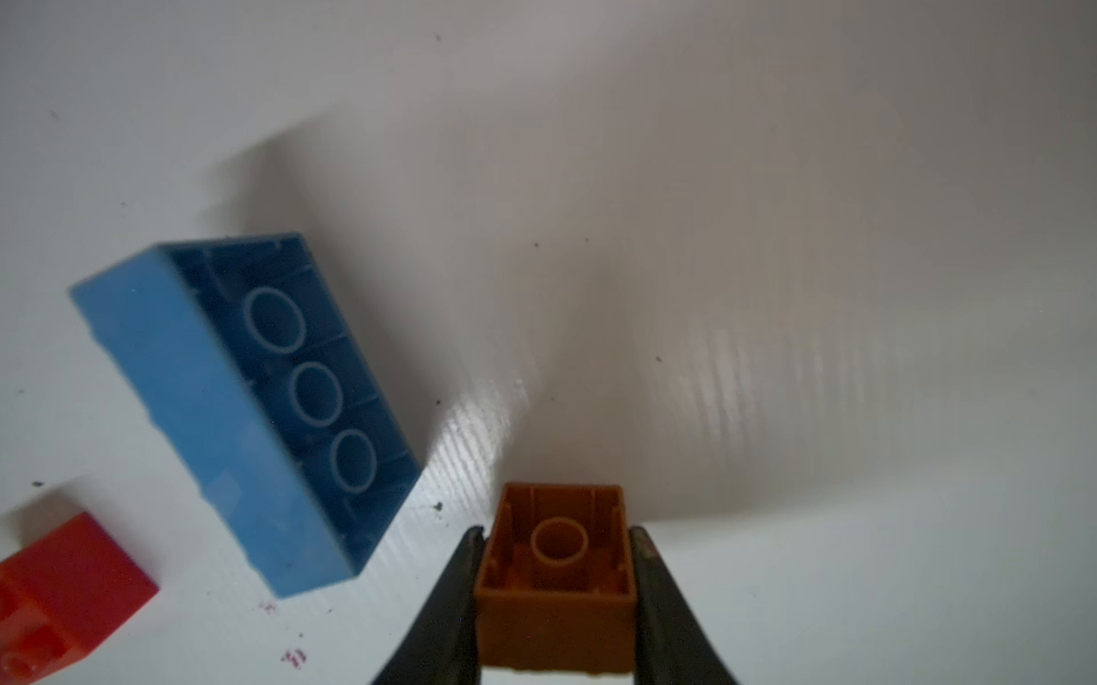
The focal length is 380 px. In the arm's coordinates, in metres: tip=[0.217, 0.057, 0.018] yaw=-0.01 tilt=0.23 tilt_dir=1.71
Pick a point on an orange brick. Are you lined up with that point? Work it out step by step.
Orange brick: pixel (556, 605)
Where the gripper would land: (557, 556)
Gap right in the image ≈ 0.000 m
Gap up in the image ≈ 0.009 m, ignoring height (the point only appears below the landing spot because of the viewpoint)
Image right, in the arm's axes = (cos(yaw), sin(yaw)) = (cos(-0.01), sin(-0.01)) = (1.000, -0.010)
Image up, in the arm's axes = (-sin(yaw), cos(yaw)) = (0.010, 1.000)
Move = gap right · image right + gap up · image up = 0.000 · (1.000, -0.010) + 0.009 · (0.010, 1.000) = (0.000, 0.009) m
Goal = tip + move = (0.217, 0.057) + (0.000, 0.009) = (0.217, 0.066) m
Distance to move = √(0.000² + 0.009²) = 0.009 m
Lined up (within 0.02 m)? 0.009 < 0.02, so yes
